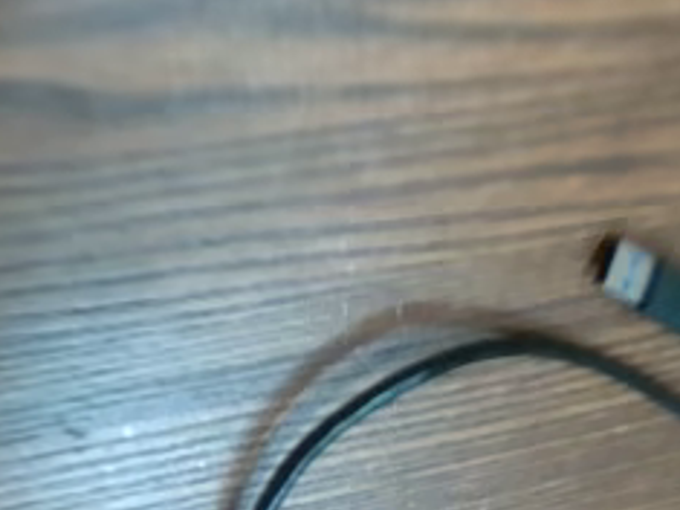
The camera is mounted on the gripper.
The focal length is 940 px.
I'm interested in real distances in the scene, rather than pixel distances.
Compute the norm of the vector from the point at <458, 325> to the point at <227, 268>. Reply in plain English.
2.3 inches
Compute the norm of the vector from the point at <238, 337> to the point at <502, 99>. Reply in plain English.
3.0 inches
Compute the norm of the vector from the point at <68, 395> to the point at <342, 383>. Reply in plain English.
2.4 inches
From the camera, how far is the point at <238, 337>? Reply in plain English.
Close to 8.0 inches.
The point at <342, 383> is how far from the camera? Reply in plain English.
The point at <342, 383> sits about 8.5 inches away.
